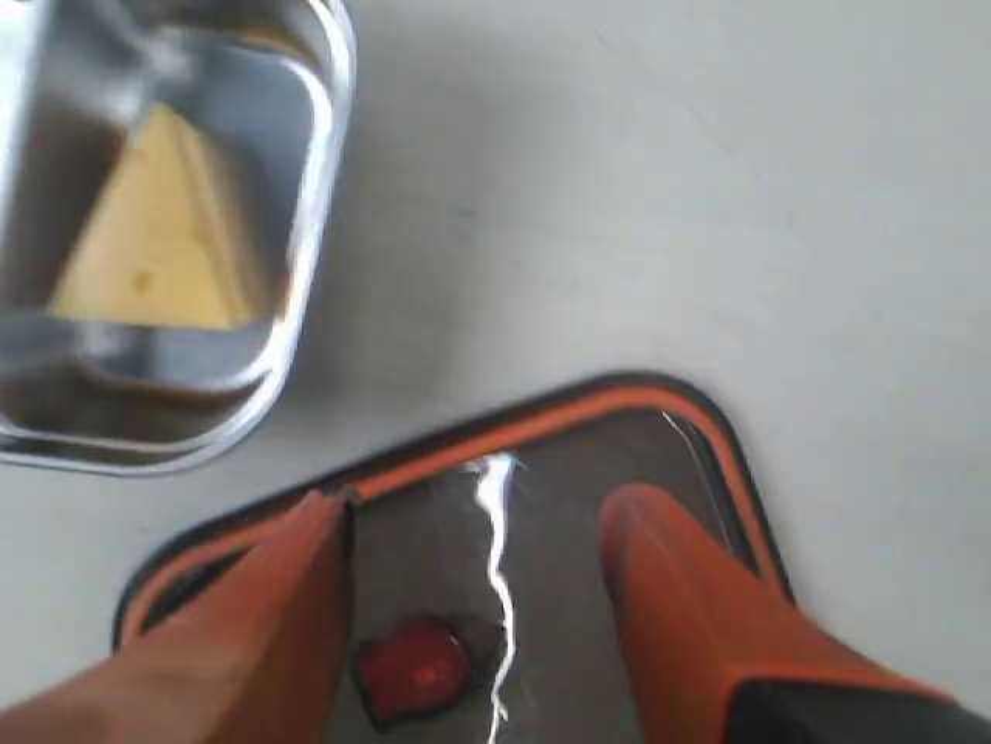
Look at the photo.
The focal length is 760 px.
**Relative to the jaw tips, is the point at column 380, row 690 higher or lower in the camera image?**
The point at column 380, row 690 is lower in the camera image.

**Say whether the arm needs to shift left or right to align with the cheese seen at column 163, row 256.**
Easy: left.

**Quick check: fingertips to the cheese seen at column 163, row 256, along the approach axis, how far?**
It's 11.8 cm.

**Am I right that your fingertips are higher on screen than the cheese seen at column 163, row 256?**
No.

